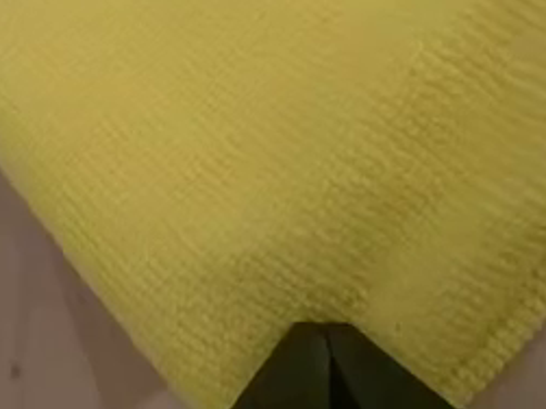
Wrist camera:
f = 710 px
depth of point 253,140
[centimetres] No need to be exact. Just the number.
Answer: 11
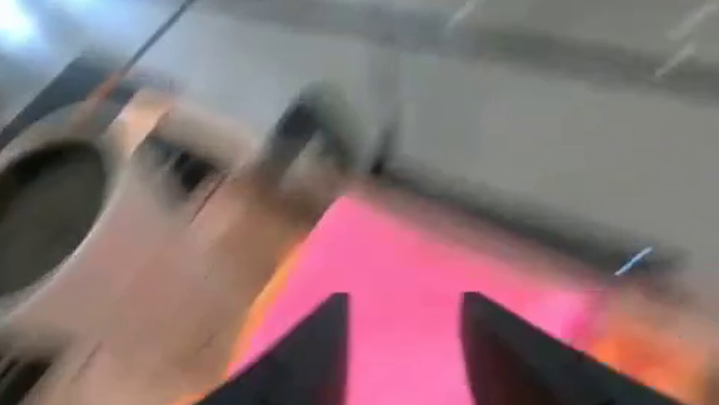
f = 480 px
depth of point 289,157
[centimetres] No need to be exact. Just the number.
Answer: 38
